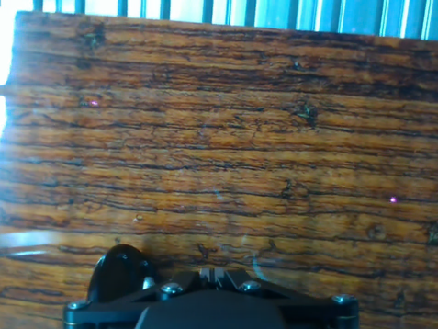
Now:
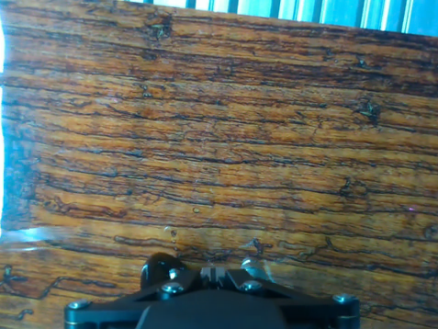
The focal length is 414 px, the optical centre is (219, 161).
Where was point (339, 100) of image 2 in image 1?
[276, 103]
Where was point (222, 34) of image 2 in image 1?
[155, 41]
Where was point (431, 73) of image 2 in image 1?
[367, 73]
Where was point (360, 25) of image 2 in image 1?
[294, 27]
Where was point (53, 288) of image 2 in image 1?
[1, 297]
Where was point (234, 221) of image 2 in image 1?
[178, 227]
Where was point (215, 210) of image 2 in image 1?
[158, 217]
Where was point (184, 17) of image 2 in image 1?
[116, 26]
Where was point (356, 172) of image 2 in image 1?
[297, 174]
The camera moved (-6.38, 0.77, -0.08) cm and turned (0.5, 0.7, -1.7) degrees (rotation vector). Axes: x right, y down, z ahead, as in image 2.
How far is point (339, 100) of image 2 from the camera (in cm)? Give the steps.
Same point in image 1: (276, 103)
Lens distortion: small
Corrected for the turn = (276, 103) rotated by (-0.5, -0.7, 1.7) degrees = (272, 108)
Parallax in x = 272 − 339 = -67 px
Pixels from centre = 272 − 219 = 53 px
Depth = (focal length × move right − pixels from centre × move ahead) ÷ parallax = (414 × (-6.38) − 53 × (-0.08)) ÷ (-67) = (-2641.32 − (-4.24)) ÷ (-67) = -2637.08 ÷ (-67) = 39.4 cm
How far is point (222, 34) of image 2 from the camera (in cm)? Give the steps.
Same point in image 1: (155, 41)
Lens distortion: small
Corrected for the turn = (155, 41) rotated by (-0.5, -0.7, 1.7) degrees = (154, 43)
Parallax in x = 154 − 222 = -68 px
Pixels from centre = 154 − 219 = -65 px
Depth = (focal length × move right − pixels from centre × move ahead) ÷ parallax = (414 × (-6.38) − (-65) × (-0.08)) ÷ (-68) = (-2641.32 − 5.2) ÷ (-68) = -2646.52 ÷ (-68) = 38.9 cm
